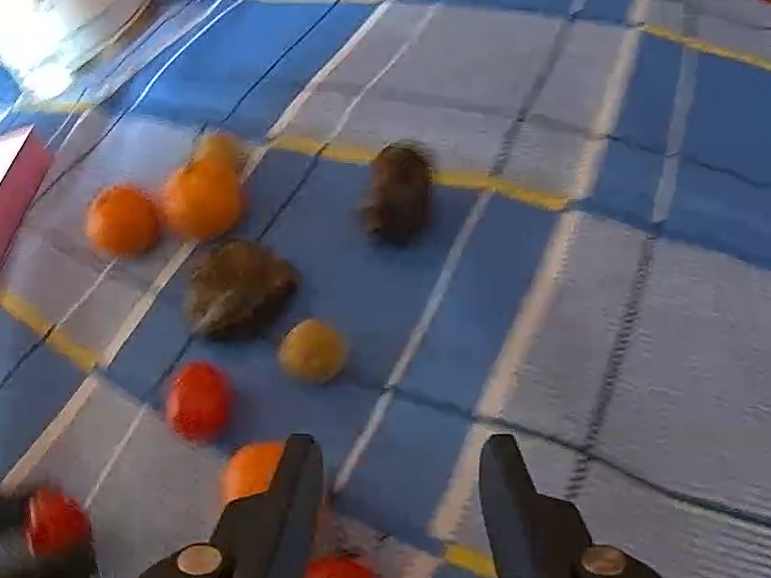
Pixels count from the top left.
Viewed in portrait after an anticlockwise quarter-turn, does the large orange at (204, 193) lie toward the top or bottom? Answer in JSON.
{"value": "bottom"}
Would rotating the camera to the right push the large orange at (204, 193) further from the centre of view? Answer in JSON.
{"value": "yes"}
